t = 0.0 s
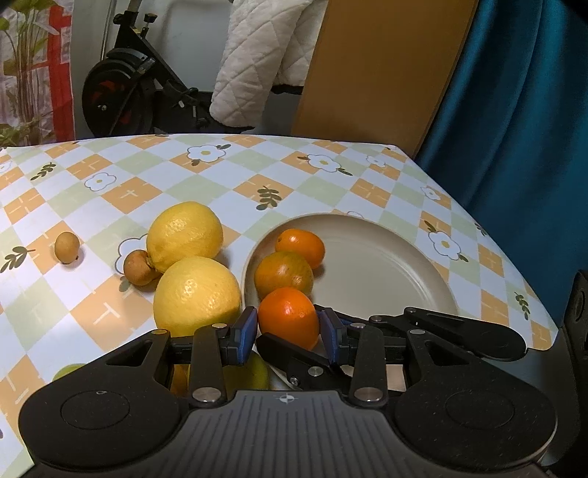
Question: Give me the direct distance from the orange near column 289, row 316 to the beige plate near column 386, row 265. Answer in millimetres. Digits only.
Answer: 157

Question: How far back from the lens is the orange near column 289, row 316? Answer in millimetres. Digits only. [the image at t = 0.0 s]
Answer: 146

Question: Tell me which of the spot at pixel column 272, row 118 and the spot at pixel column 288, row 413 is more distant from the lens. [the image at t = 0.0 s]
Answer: spot at pixel column 272, row 118

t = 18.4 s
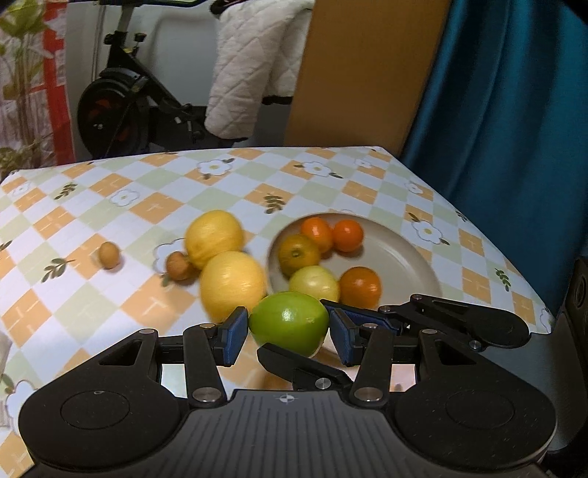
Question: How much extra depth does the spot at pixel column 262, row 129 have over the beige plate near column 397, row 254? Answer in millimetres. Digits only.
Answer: 755

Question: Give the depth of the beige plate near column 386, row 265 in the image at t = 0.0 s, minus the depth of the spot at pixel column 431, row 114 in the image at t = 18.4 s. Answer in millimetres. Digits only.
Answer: -296

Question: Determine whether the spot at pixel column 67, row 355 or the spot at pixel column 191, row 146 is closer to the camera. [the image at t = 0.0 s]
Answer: spot at pixel column 67, row 355

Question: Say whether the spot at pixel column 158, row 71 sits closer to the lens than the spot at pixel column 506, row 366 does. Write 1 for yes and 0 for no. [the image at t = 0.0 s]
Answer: 0

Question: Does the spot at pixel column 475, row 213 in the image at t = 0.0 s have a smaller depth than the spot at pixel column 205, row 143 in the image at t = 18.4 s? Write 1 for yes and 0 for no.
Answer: 1

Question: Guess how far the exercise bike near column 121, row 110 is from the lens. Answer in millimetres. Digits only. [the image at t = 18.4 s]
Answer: 914

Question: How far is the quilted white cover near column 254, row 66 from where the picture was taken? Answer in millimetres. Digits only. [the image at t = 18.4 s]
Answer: 655

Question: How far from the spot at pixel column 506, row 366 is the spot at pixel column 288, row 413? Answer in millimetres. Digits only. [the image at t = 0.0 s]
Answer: 125

